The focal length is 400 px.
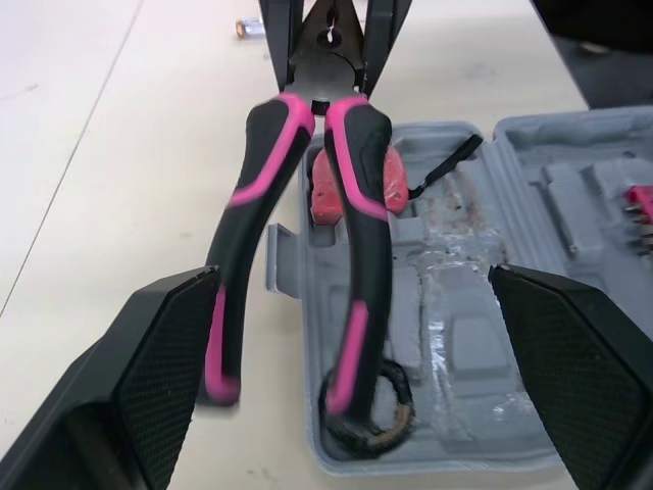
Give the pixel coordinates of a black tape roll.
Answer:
(365, 421)

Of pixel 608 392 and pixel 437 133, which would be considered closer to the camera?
pixel 608 392

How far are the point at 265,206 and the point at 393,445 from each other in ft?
0.399

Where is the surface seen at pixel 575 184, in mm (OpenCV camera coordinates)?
(151, -37, 234)

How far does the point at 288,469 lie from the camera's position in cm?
18.5

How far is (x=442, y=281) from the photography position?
0.221 m

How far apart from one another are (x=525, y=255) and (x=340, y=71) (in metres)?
0.144

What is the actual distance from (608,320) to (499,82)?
0.302m

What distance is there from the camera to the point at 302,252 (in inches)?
8.92

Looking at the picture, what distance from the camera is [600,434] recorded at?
63mm

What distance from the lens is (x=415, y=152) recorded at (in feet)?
0.880

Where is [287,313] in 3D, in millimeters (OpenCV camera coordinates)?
(-19, 38, 225)

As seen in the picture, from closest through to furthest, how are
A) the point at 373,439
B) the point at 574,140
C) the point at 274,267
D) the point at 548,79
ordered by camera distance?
the point at 373,439 < the point at 274,267 < the point at 574,140 < the point at 548,79

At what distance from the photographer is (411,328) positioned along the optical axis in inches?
7.98

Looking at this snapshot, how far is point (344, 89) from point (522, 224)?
141mm

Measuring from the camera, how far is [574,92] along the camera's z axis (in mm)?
301

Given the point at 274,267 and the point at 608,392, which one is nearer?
the point at 608,392

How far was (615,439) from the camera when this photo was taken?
6.0 cm
